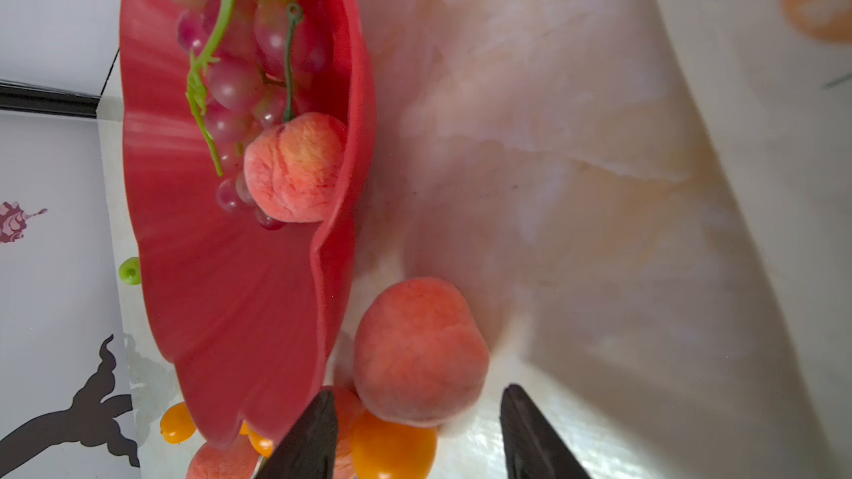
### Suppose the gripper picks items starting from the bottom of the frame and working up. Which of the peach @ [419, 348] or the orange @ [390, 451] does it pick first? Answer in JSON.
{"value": "the orange"}

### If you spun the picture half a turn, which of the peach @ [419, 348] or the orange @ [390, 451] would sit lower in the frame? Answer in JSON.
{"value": "the peach"}

